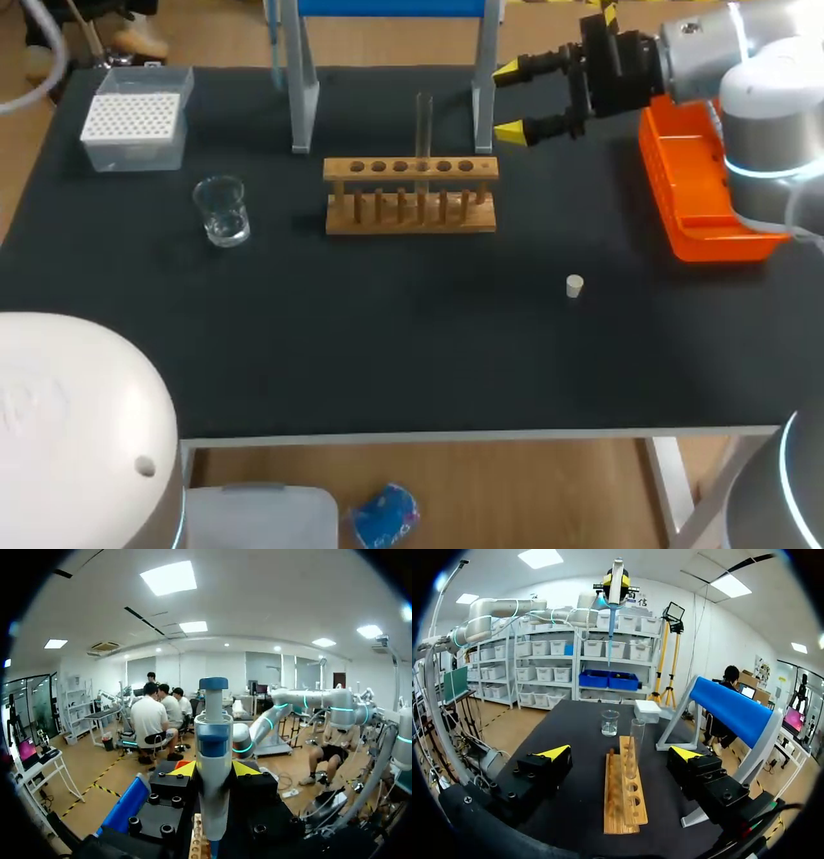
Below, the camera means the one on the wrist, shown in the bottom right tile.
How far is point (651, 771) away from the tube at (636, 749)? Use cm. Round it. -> I get 19 centimetres.
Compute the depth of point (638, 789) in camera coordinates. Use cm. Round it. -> Around 20 centimetres.
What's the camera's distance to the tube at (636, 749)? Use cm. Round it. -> The depth is 21 centimetres.
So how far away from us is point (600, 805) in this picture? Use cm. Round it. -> About 23 centimetres.
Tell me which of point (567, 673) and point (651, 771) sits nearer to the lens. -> Closer: point (651, 771)
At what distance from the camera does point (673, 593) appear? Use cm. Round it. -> Approximately 188 centimetres.
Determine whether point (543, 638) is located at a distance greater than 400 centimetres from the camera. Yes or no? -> No.
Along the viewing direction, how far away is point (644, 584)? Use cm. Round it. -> About 182 centimetres from the camera.
